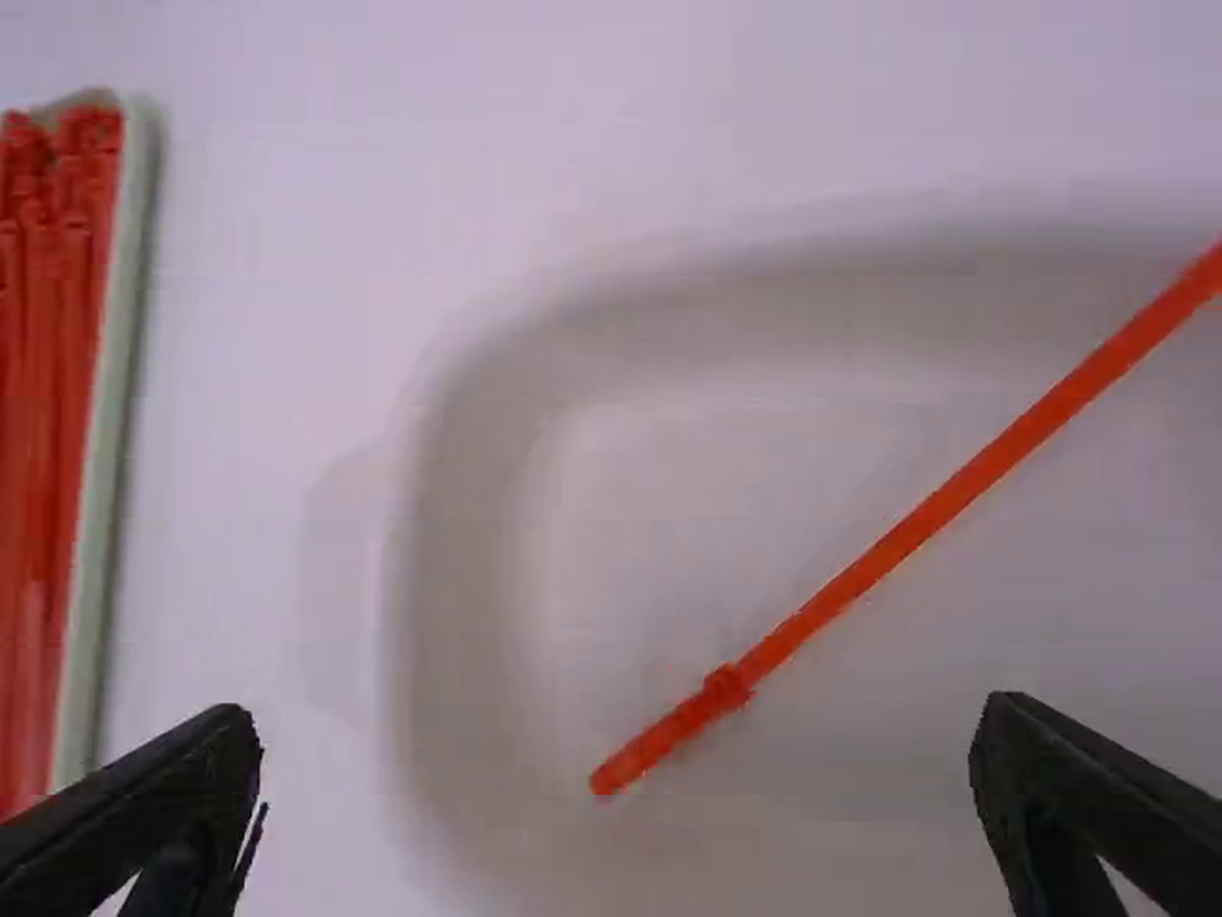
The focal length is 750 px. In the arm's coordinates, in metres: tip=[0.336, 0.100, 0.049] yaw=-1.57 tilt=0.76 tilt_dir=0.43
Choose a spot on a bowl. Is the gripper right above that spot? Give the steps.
Bowl: at (442, 575)
Going straight down, the gripper lands at: (758, 694)
Error right in the image ≈ -0.089 m
Error up in the image ≈ 0.031 m
Image right, in the arm's axes = (cos(yaw), sin(yaw)) = (cos(-1.57), sin(-1.57)) = (0.001, -1.000)
Image up, in the arm's axes = (-sin(yaw), cos(yaw)) = (1.000, 0.001)
Move = error right × image right + error up × image up = -0.089 × (0.001, -1.000) + 0.031 × (1.000, 0.001) = (0.031, 0.089) m
New position = tip + move = (0.336, 0.100) + (0.031, 0.089) = (0.367, 0.189) m
Length of the move = √(0.031² + 0.089²) = 0.094 m
Lined up (within 0.02 m)? 0.094 ≥ 0.02, so no
